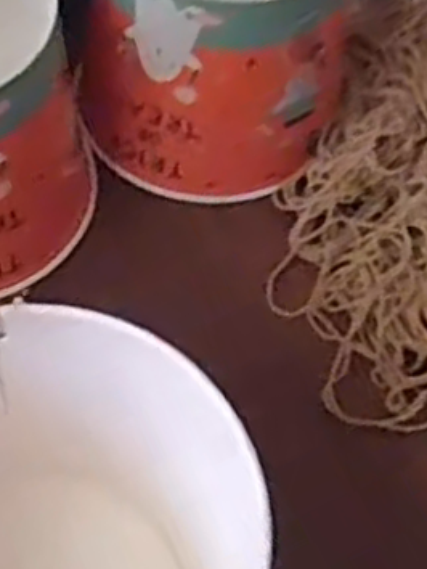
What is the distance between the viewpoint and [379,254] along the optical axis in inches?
21.56

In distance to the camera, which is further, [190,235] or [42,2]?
[190,235]

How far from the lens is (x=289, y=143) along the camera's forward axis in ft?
1.869

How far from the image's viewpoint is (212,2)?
47.9 centimetres

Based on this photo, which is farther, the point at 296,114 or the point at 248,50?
the point at 296,114

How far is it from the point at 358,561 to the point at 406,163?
0.225 m

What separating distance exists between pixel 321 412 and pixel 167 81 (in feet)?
0.612

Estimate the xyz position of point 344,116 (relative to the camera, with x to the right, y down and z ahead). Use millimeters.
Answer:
(76, -99, 602)

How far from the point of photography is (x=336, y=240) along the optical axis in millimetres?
565

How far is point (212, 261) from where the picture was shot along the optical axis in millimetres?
551

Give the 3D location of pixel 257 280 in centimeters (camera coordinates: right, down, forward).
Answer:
(2.4, -0.2, 54.9)

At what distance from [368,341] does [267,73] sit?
0.482 ft

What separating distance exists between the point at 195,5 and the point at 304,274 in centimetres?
16.4

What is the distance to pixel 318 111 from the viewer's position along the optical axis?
1.867ft

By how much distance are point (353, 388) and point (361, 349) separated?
21 millimetres

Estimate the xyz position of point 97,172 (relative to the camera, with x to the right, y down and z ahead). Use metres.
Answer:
(-0.067, -0.065, 0.579)

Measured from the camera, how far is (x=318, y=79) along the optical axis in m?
0.551

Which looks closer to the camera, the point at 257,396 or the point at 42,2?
the point at 42,2

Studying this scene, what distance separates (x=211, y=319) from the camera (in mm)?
538

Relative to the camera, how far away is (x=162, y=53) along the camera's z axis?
0.510m

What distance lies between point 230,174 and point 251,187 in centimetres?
1.5

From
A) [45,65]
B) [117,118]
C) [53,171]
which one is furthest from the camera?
[117,118]

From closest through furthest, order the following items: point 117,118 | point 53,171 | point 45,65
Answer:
point 45,65, point 53,171, point 117,118
